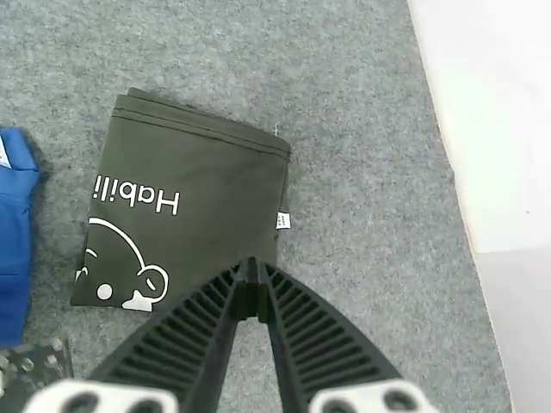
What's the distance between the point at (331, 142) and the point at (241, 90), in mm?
107 mm

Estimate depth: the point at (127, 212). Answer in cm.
30.7 cm

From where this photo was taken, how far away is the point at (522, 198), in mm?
405 mm

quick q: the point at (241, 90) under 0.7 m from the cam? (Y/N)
Y

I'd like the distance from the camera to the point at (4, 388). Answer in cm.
26.5 cm

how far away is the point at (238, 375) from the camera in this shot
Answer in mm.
332 mm

